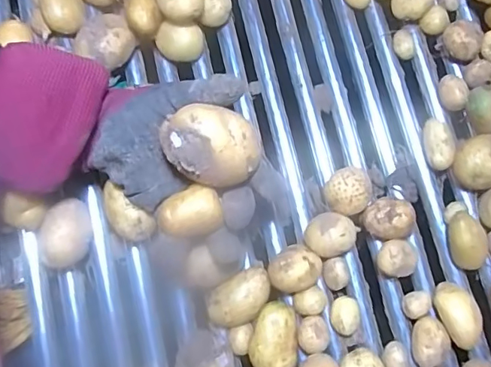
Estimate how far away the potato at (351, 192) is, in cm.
43.9
